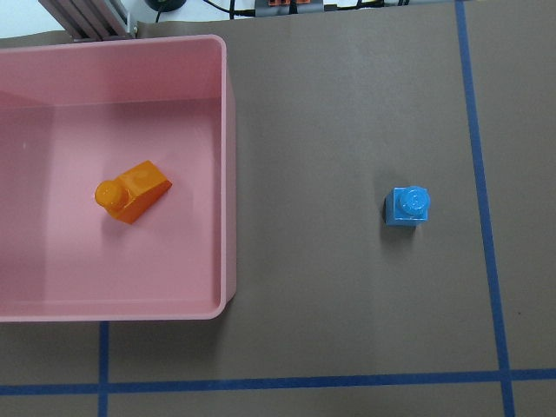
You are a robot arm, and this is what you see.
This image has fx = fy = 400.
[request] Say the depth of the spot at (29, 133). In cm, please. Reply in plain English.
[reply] The spot at (29, 133) lies at roughly 45.2 centimetres from the camera.
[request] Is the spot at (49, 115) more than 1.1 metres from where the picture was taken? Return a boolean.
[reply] false
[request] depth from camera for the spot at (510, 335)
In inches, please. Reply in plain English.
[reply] Relative to the camera, the spot at (510, 335) sits at a depth of 15.1 inches.
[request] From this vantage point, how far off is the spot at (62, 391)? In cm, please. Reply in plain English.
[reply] Measured from the camera, the spot at (62, 391) is 40.3 centimetres away.
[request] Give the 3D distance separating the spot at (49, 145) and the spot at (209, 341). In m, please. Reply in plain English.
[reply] The real-world distance between the spot at (49, 145) and the spot at (209, 341) is approximately 0.281 metres.
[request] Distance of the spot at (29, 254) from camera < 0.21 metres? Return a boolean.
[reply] false
